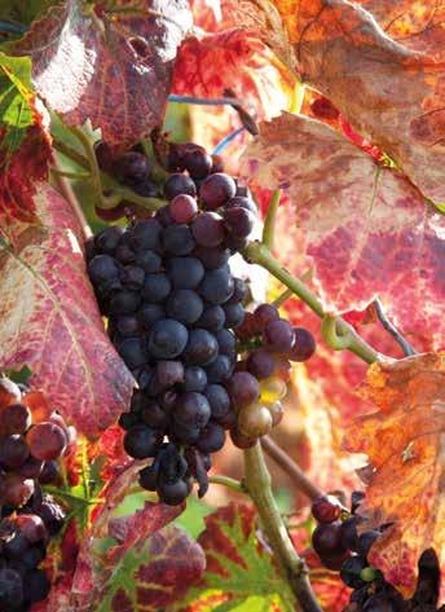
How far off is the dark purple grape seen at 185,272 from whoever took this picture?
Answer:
735 mm or so.
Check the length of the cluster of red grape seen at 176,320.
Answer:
My estimate is 145 mm.
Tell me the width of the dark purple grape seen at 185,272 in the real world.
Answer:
Around 15 mm, I'd say.
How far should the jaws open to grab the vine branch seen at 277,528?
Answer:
10 mm, roughly.
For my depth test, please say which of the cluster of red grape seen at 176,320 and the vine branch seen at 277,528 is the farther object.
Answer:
The vine branch is deeper.
